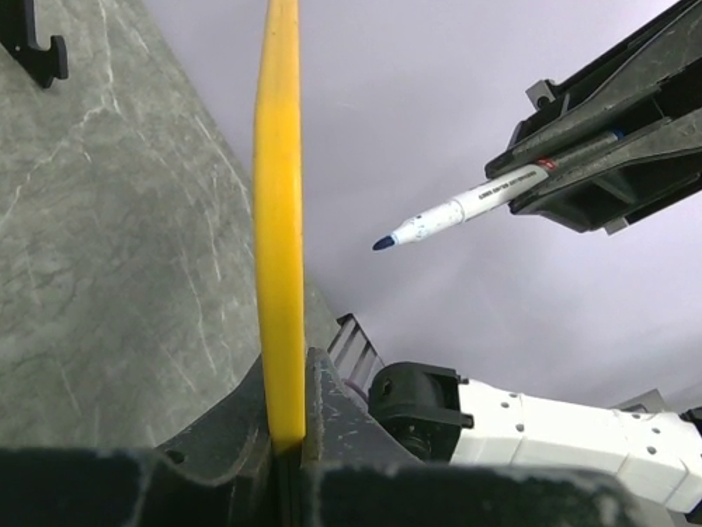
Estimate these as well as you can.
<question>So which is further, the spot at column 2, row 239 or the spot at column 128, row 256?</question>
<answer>The spot at column 128, row 256.</answer>
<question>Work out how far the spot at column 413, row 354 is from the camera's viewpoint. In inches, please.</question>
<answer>30.1 inches.</answer>
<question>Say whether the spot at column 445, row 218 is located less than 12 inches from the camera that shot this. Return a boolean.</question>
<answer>True</answer>
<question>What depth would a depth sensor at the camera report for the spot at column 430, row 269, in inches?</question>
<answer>28.4 inches.</answer>
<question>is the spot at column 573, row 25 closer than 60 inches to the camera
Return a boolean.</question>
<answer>True</answer>
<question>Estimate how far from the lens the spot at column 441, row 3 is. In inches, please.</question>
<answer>24.6 inches.</answer>
